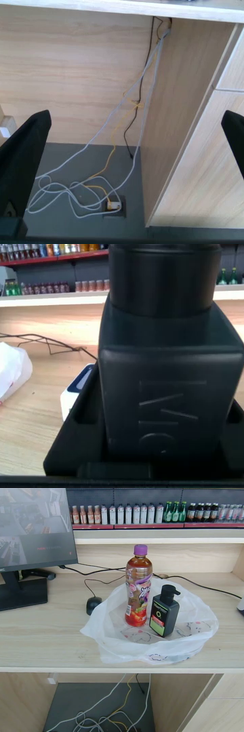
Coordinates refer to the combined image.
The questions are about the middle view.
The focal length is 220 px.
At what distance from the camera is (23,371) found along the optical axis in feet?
1.51

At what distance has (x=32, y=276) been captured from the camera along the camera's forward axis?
6.457ft

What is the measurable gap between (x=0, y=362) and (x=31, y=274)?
70.80 inches

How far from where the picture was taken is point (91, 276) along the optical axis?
6.041ft

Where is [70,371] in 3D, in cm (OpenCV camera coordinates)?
(-12.6, 1.3, 54.2)

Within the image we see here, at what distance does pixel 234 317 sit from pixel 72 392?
16.76 inches

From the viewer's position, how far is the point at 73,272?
1865mm

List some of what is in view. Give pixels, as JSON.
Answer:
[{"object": "black bottle", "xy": [165, 366]}, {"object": "scanner", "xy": [75, 389]}]

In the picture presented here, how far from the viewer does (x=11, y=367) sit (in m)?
0.44

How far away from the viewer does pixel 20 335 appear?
759 mm

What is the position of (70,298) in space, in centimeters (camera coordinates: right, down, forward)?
(-14.3, -19.0, 62.3)

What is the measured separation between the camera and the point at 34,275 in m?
1.96

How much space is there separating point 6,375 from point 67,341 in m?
0.32

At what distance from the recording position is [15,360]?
1.481 feet
